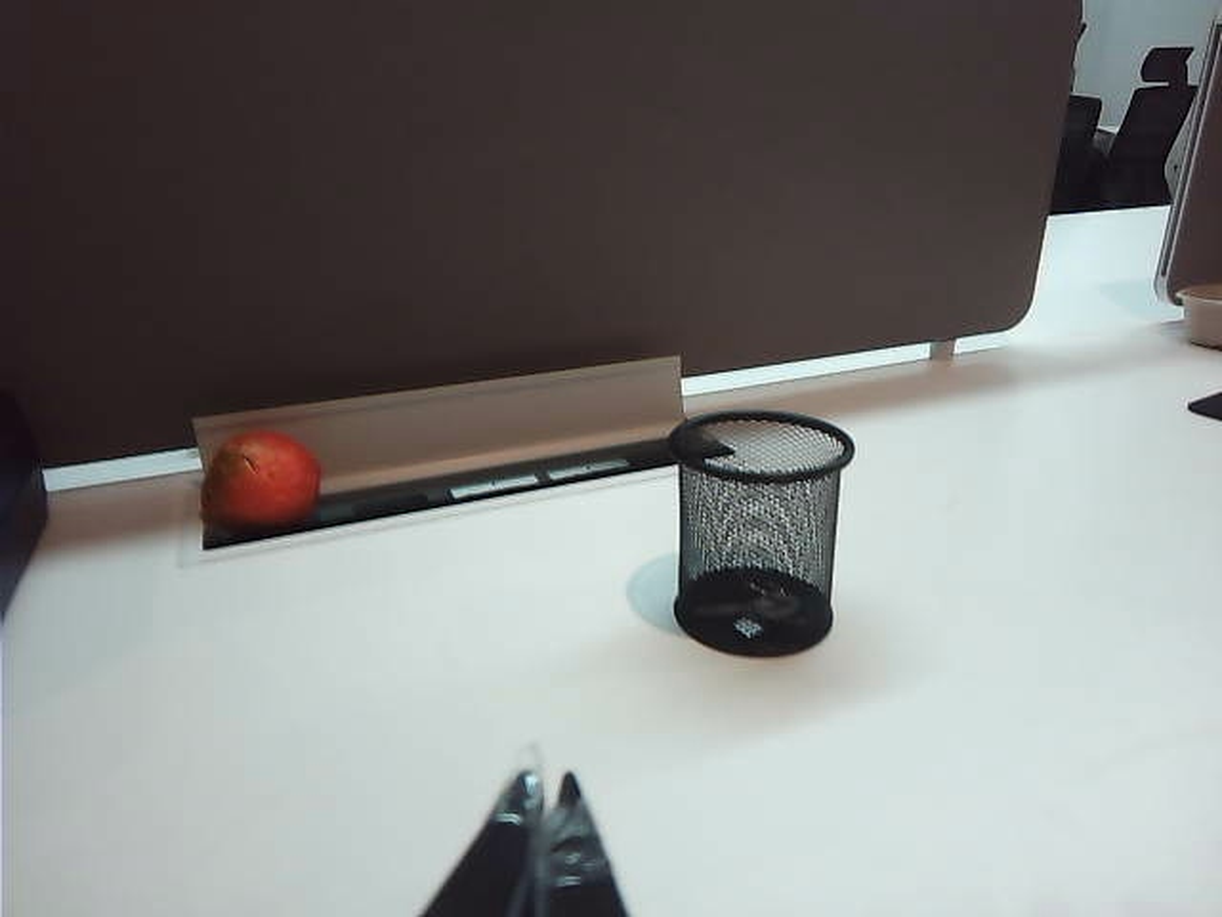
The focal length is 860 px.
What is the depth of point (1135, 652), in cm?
42.6
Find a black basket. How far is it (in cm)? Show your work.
Pixel: (745, 549)
Edge pixels: (761, 413), (761, 656)
Span in pixels = 656 - 413 = 243 px
True span ≈ 12.7 cm
Distance = focal length * true span / span in pixels = 860 * 12.7 / 243 = 44.9 cm
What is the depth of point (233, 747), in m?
0.374
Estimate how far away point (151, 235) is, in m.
0.567
